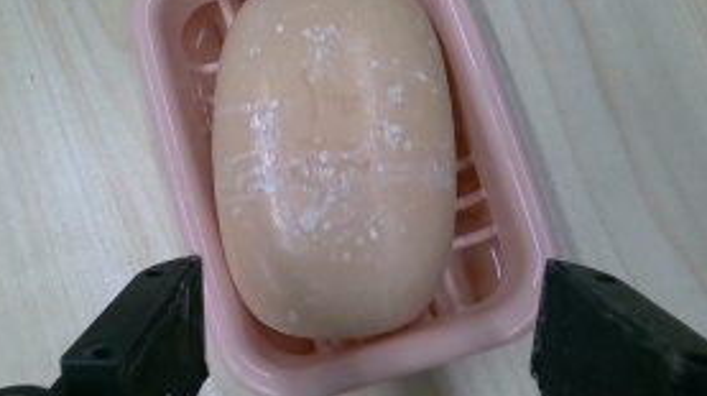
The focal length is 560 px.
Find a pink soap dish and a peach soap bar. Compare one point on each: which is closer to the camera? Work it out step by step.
Pink soap dish: pixel (187, 113), depth: about 14.3 cm
Peach soap bar: pixel (333, 154), depth: about 12.2 cm
Comparison: 12.2 < 14.3
Closer: peach soap bar
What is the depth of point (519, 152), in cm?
13.1
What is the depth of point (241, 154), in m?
0.127
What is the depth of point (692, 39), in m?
0.164
